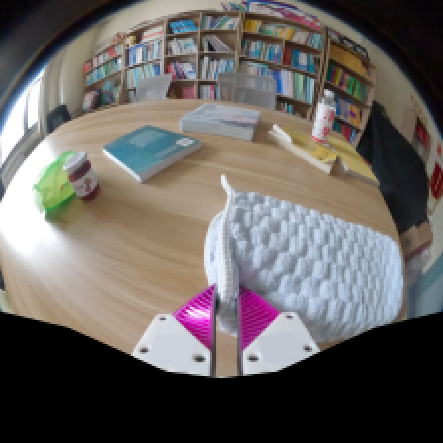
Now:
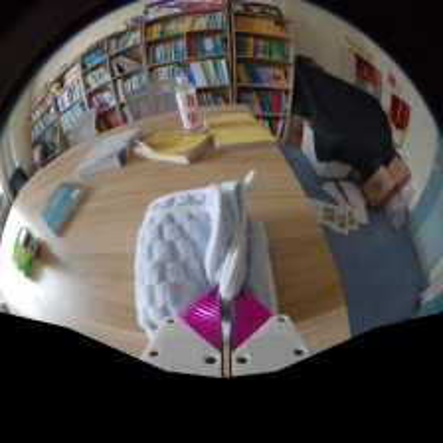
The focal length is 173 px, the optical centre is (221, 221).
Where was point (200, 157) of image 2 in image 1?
[333, 171]
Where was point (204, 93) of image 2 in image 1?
[286, 104]
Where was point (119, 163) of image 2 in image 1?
[251, 136]
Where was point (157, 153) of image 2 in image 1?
[298, 148]
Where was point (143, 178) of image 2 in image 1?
[288, 167]
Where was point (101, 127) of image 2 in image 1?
[172, 96]
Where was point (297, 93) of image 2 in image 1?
[365, 136]
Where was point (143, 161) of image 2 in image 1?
[277, 148]
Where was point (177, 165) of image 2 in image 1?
[317, 169]
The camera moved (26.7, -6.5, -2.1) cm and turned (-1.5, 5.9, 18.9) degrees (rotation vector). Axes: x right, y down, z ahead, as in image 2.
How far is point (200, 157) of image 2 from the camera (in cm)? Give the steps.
Same point in image 1: (333, 171)
Lens distortion: too large to triangulate
Estimated depth ≈ 43.8 cm
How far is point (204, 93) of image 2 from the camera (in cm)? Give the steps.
Same point in image 1: (286, 104)
Lens distortion: too large to triangulate
Estimated depth ≈ 139.3 cm
